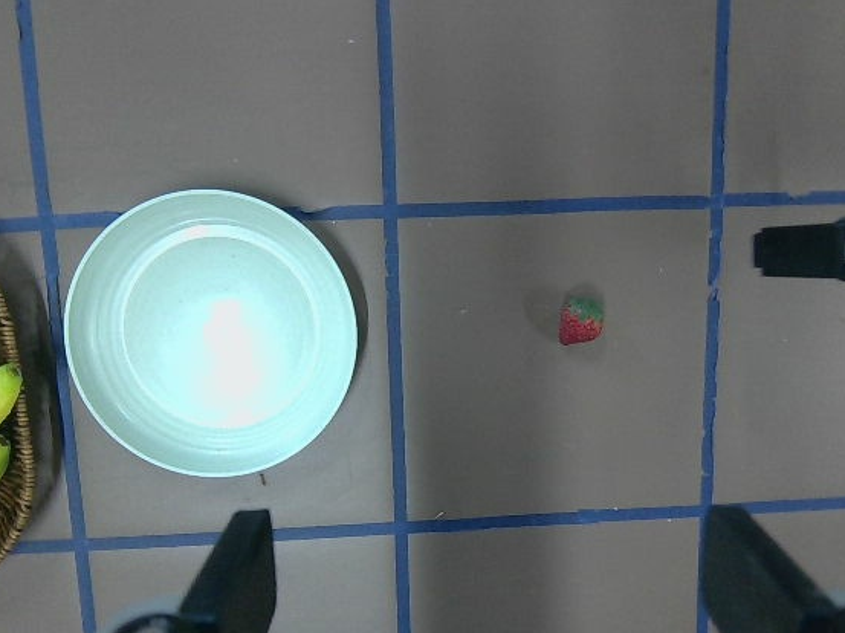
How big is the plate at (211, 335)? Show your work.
Physical span ≈ 19.5 cm
Edge pixels: (64, 333), (356, 333)
Span in pixels = 356 − 64 = 292 px
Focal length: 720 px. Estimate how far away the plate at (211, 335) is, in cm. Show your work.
Depth = focal length × physical span ÷ span in pixels = 720 × 19.5 ÷ 292 = 48.1 cm
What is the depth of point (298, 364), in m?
0.51
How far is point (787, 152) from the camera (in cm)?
51.9
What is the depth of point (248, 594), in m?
0.12
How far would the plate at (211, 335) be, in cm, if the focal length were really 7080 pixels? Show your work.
Depth = focal length × physical span ÷ span in pixels = 7080 × 19.5 ÷ 292 = 472.8 cm
